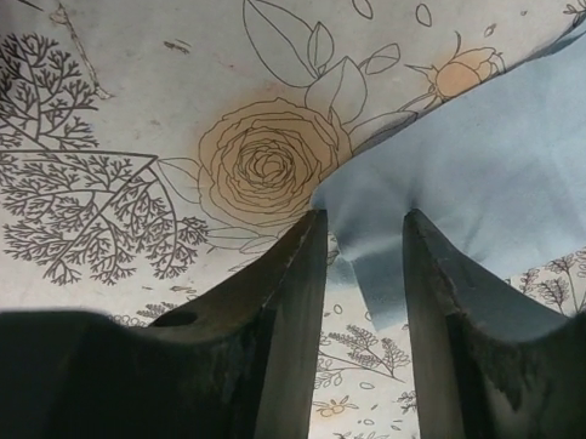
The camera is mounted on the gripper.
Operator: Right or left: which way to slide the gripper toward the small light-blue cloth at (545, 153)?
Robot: Right.
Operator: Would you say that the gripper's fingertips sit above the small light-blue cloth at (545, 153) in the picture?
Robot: No.
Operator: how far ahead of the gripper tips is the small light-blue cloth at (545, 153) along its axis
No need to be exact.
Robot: 2 centimeters.
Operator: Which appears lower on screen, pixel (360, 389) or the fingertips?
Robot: Pixel (360, 389).
